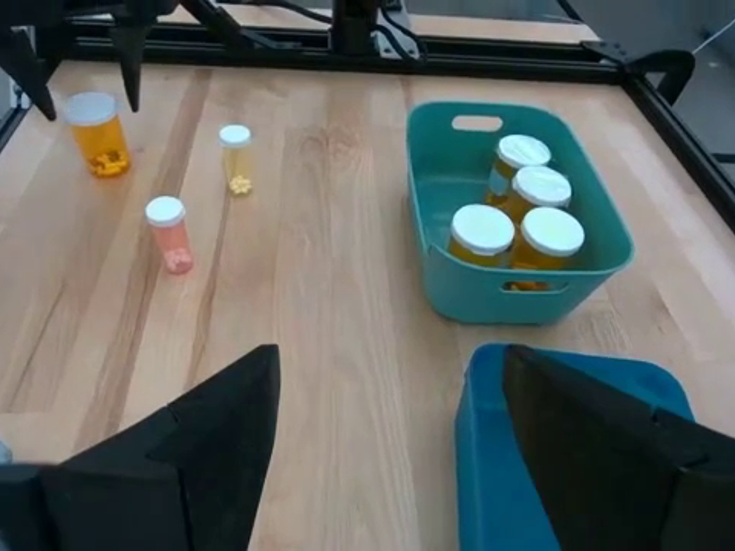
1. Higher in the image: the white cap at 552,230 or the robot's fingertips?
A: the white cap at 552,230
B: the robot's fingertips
A
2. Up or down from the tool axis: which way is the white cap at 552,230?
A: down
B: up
A
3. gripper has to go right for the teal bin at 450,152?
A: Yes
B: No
A
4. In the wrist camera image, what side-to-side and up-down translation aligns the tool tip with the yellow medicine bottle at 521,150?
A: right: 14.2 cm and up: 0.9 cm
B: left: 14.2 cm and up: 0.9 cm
A
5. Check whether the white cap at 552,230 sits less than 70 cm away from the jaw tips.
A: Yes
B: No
A
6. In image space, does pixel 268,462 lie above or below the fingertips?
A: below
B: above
A
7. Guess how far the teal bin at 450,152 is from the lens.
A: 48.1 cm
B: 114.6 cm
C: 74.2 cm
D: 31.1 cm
A
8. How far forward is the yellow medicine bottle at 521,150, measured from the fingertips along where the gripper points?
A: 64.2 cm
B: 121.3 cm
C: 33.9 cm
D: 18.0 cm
C
